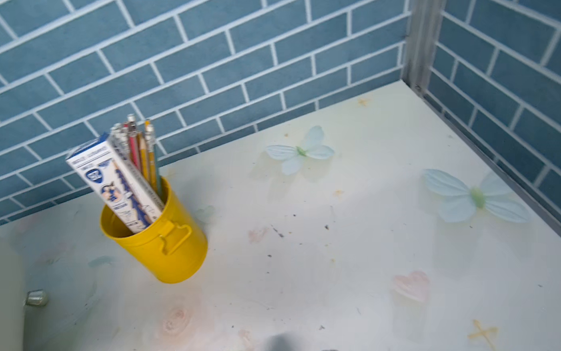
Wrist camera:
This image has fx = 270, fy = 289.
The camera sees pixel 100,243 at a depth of 0.433 m.
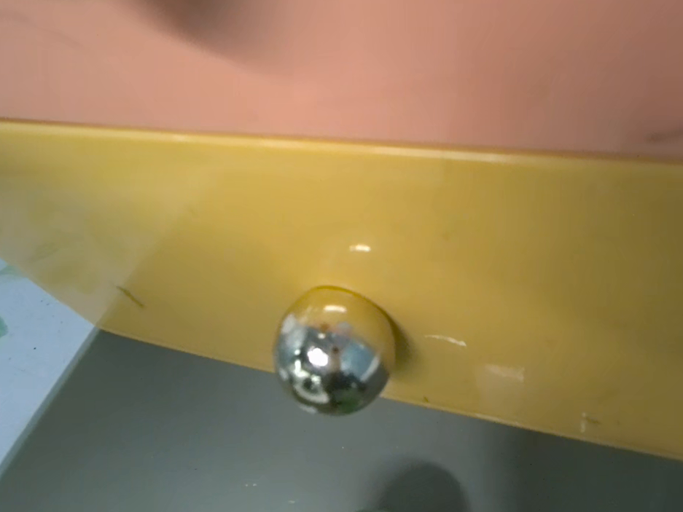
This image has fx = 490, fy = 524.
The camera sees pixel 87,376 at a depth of 0.176 m.
